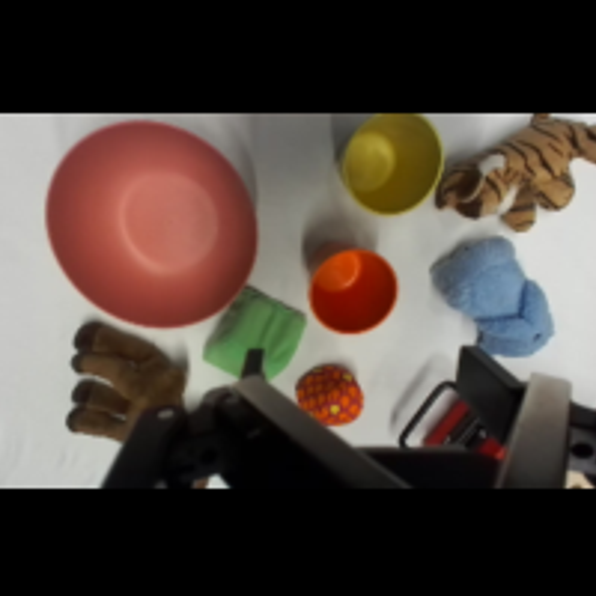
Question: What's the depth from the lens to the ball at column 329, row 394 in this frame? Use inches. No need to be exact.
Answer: ~15 in

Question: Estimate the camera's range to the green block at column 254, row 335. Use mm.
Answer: ~370 mm

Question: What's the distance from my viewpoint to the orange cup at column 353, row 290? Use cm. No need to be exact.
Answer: ~39 cm

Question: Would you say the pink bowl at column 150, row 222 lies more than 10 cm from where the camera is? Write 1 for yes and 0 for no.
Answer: 1

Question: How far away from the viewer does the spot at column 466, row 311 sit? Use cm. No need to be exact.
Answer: ~37 cm

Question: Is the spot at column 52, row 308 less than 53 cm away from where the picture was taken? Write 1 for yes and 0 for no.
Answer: 1

